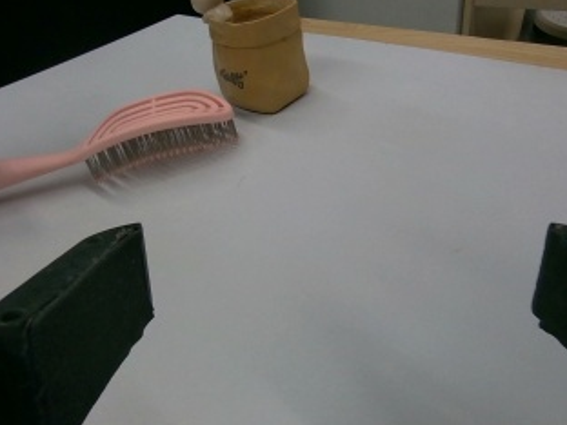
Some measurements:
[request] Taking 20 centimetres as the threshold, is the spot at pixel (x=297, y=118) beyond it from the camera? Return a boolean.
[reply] True
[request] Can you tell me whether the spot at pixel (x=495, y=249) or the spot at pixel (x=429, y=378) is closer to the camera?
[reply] The spot at pixel (x=429, y=378)
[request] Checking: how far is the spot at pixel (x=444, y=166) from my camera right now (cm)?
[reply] 24.6 centimetres
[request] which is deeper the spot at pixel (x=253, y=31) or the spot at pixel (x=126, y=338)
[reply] The spot at pixel (x=253, y=31)
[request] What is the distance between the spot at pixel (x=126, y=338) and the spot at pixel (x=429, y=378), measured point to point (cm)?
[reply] 12.0 centimetres
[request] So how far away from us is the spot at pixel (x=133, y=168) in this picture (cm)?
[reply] 31.7 centimetres
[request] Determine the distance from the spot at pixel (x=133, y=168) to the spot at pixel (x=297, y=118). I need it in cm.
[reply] 13.6 centimetres
